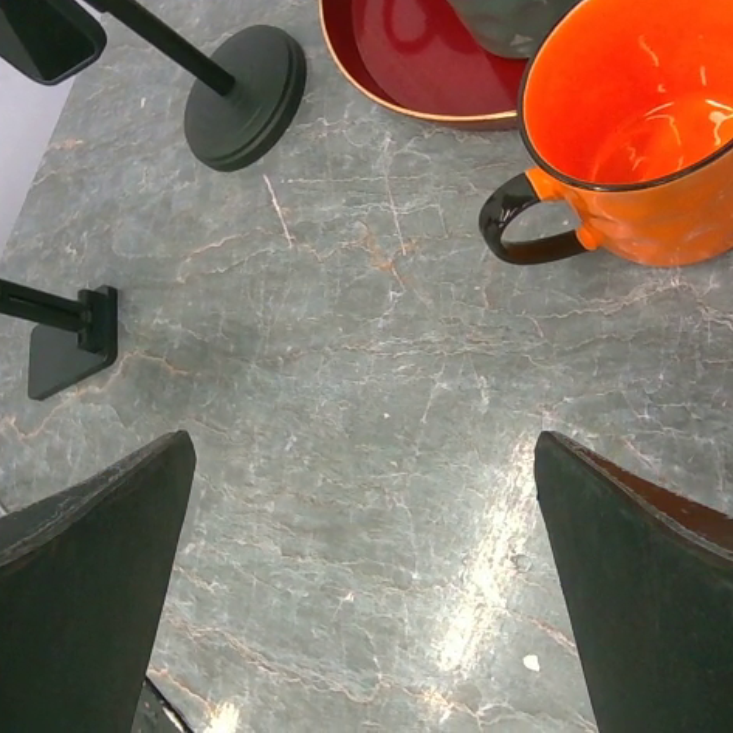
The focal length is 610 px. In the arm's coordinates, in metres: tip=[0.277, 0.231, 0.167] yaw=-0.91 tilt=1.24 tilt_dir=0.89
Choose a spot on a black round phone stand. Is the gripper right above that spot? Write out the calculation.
Black round phone stand: pixel (234, 127)
Spot straight below the gripper: (552, 496)
Gap right in the image ~ -0.193 m
Gap up in the image ~ 0.265 m
Image right, in the arm's axes = (cos(yaw), sin(yaw)) = (cos(-0.91), sin(-0.91)) = (0.614, -0.790)
Image up, in the arm's axes = (-sin(yaw), cos(yaw)) = (0.790, 0.614)
Move = gap right * image right + gap up * image up = -0.193 * (0.614, -0.790) + 0.265 * (0.790, 0.614) = (0.091, 0.315) m
New position = tip + move = (0.277, 0.231) + (0.091, 0.315) = (0.368, 0.546) m
Distance to move = sqrt(0.091**2 + 0.315**2) = 0.328 m
Lined up (within 0.02 m)? 0.328 >= 0.02, so no
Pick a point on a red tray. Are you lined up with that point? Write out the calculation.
Red tray: pixel (402, 47)
Spot straight below the gripper: (552, 496)
Gap right in the image ~ -0.062 m
Gap up in the image ~ 0.275 m
Image right, in the arm's axes = (cos(yaw), sin(yaw)) = (cos(-0.91), sin(-0.91)) = (0.614, -0.790)
Image up, in the arm's axes = (-sin(yaw), cos(yaw)) = (0.790, 0.614)
Move = gap right * image right + gap up * image up = -0.062 * (0.614, -0.790) + 0.275 * (0.790, 0.614) = (0.179, 0.218) m
New position = tip + move = (0.277, 0.231) + (0.179, 0.218) = (0.456, 0.449) m
Distance to move = sqrt(0.179**2 + 0.218**2) = 0.282 m
Lined up (within 0.02 m)? 0.282 >= 0.02, so no
